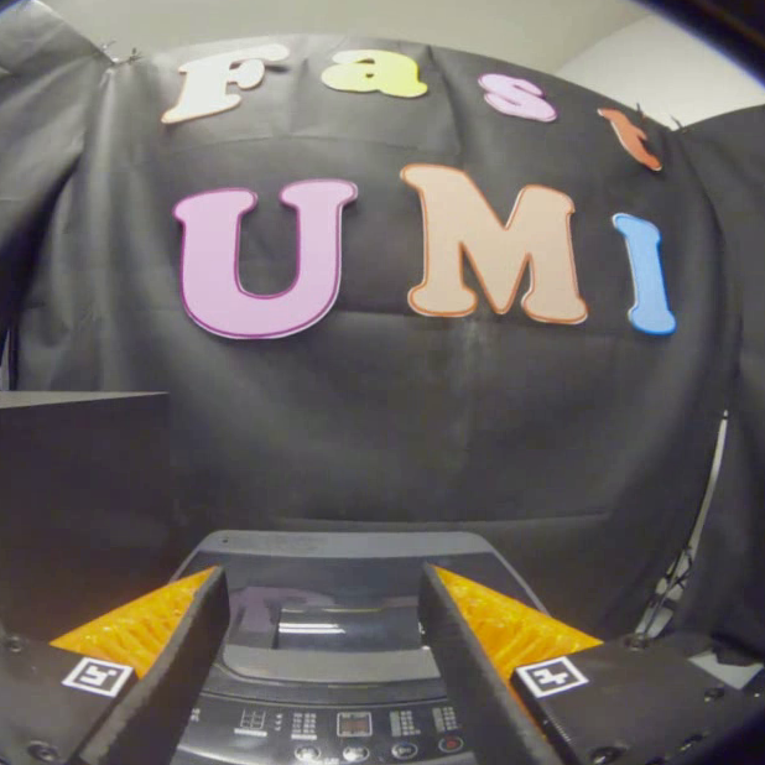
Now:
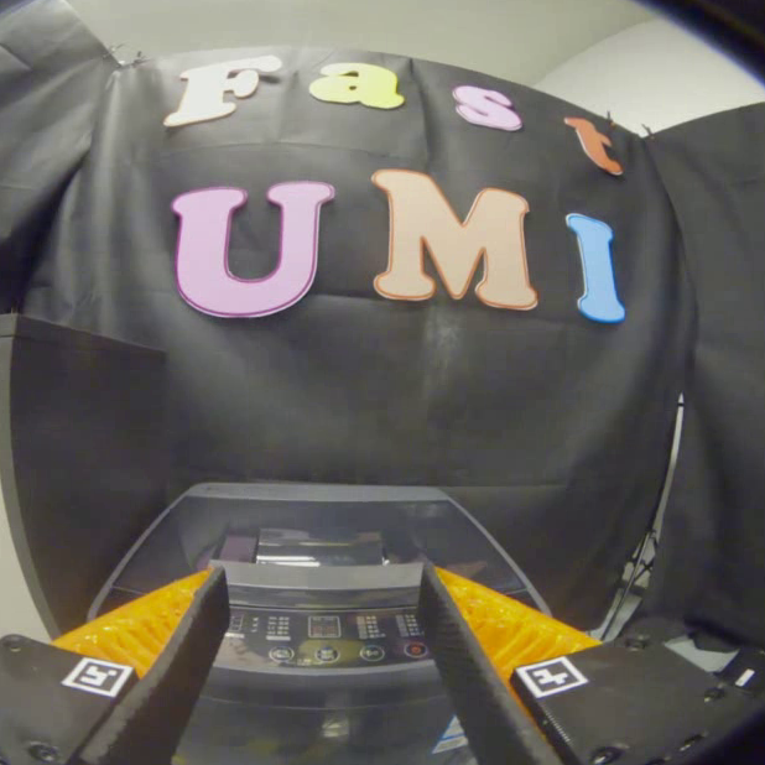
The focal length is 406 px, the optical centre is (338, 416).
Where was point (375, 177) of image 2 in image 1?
[404, 173]
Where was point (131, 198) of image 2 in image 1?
[130, 205]
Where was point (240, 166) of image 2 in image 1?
[250, 164]
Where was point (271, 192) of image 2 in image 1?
[285, 193]
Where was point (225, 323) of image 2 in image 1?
[239, 345]
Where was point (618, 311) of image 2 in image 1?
[669, 322]
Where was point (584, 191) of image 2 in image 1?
[628, 188]
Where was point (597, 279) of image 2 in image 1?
[647, 286]
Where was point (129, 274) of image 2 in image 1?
[130, 290]
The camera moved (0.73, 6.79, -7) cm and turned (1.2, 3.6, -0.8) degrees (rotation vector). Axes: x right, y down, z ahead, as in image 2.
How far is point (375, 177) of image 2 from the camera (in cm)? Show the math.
Match in image 1: (404, 173)
Lens distortion: too large to triangulate
Depth by eye ≈ 61.5 cm
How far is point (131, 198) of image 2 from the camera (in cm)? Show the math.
Match in image 1: (130, 205)
Lens distortion: too large to triangulate
Depth by eye ≈ 62.3 cm
